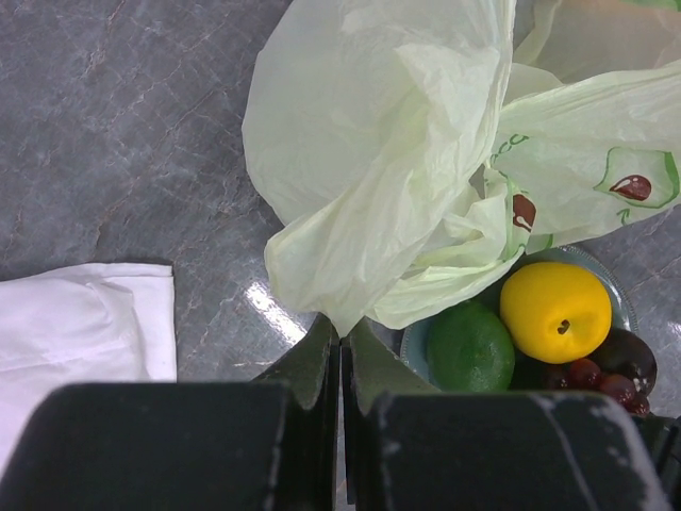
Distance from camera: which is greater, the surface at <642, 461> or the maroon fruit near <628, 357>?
maroon fruit near <628, 357>
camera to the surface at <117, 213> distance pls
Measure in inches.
12.9
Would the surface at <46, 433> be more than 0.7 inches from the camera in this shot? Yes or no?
Yes
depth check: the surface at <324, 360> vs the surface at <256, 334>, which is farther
surface at <256, 334>
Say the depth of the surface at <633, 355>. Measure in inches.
12.5
